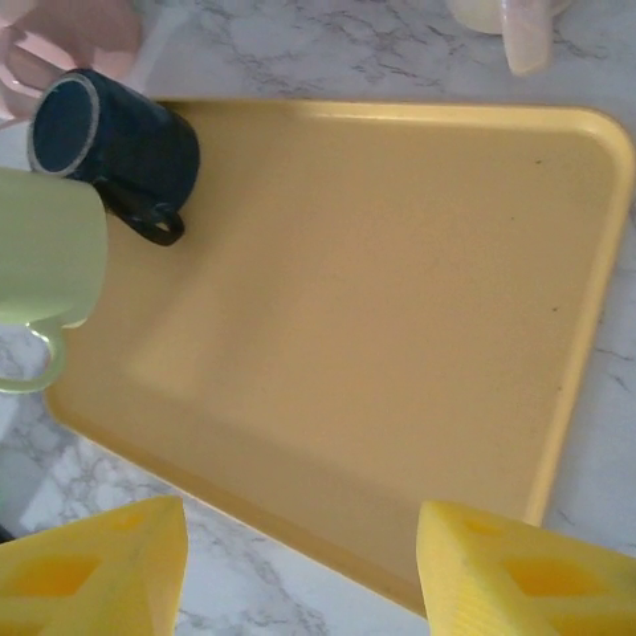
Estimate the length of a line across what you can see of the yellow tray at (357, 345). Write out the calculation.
Actual size ~ 27.3 cm
Edges: (268, 533), (414, 104)
Size in the image = sqrt((414 - 268)**2 + (533 - 104)**2) = 453 px
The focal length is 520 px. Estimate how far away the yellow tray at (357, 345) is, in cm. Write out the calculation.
Depth = focal length * actual size / size in the image = 520 * 27.3 / 453 = 31.3 cm
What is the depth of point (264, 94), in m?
0.366
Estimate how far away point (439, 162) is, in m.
0.296
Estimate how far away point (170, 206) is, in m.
0.382
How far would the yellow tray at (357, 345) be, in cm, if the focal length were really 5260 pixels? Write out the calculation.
Depth = focal length * actual size / size in the image = 5260 * 27.3 / 453 = 317.0 cm
